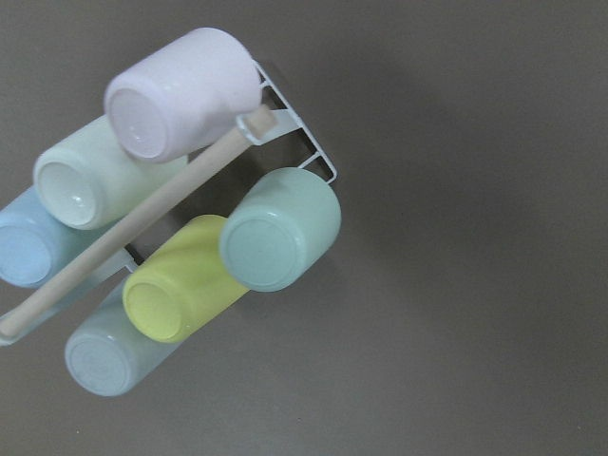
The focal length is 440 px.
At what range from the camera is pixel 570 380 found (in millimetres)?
440

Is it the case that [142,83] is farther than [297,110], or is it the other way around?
[297,110]

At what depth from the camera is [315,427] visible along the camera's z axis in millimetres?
492

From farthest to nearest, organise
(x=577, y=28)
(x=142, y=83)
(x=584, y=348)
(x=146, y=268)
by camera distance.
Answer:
(x=584, y=348) → (x=577, y=28) → (x=146, y=268) → (x=142, y=83)

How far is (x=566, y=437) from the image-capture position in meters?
0.458

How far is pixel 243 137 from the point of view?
0.239 meters

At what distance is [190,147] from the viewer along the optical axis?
0.286m

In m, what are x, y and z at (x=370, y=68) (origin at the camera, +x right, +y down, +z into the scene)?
(0.058, -0.141, 0.385)

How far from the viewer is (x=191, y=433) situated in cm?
51.5

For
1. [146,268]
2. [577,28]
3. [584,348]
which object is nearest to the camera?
[146,268]

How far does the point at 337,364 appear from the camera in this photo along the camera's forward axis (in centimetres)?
46.7

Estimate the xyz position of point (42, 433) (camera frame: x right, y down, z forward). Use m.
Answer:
(-0.325, 0.252, 0.544)

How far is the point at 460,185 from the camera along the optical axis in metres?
0.402

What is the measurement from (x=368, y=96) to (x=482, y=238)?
16.9 centimetres

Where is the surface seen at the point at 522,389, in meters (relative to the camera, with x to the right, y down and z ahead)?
(0.221, 0.161, 0.449)

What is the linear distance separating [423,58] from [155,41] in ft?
0.786

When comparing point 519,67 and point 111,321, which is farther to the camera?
point 519,67

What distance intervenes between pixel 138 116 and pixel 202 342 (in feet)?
0.939

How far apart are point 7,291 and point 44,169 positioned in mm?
293

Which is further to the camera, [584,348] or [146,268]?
[584,348]

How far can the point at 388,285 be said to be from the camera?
437 mm

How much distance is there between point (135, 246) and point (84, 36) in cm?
20.5

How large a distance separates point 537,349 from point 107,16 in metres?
0.515
